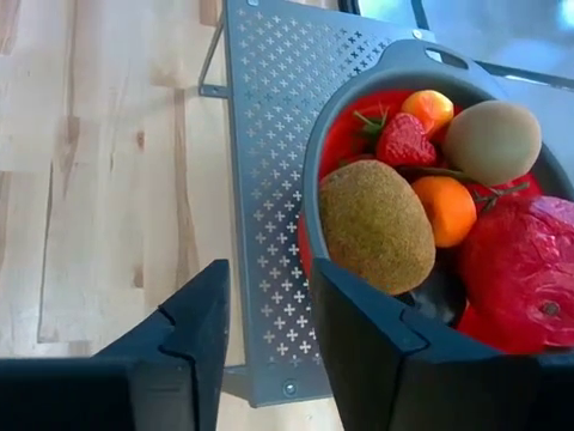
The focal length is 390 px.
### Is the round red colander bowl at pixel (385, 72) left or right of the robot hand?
Right.

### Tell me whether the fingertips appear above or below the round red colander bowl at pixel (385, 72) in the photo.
In the photo, the fingertips are below the round red colander bowl at pixel (385, 72).

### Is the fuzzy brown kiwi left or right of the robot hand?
Right.

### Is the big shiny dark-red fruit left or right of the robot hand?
Right.

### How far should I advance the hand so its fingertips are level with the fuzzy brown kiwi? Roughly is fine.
Still 0.08 metres.

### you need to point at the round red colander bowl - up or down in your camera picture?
The answer is up.

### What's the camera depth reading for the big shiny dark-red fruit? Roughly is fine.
It's 0.18 metres away.

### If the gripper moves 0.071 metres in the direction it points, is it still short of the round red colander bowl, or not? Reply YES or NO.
YES

